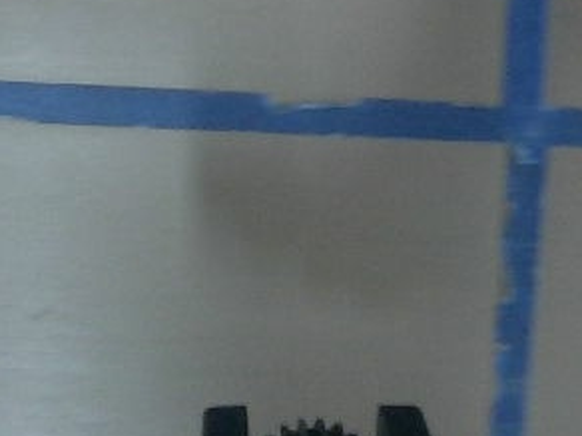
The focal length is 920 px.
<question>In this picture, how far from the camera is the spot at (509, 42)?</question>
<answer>~22.1 cm</answer>
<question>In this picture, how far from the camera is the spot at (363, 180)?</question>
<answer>~22.9 cm</answer>
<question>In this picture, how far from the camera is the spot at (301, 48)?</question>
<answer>~21.9 cm</answer>
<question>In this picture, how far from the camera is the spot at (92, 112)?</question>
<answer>~22.1 cm</answer>
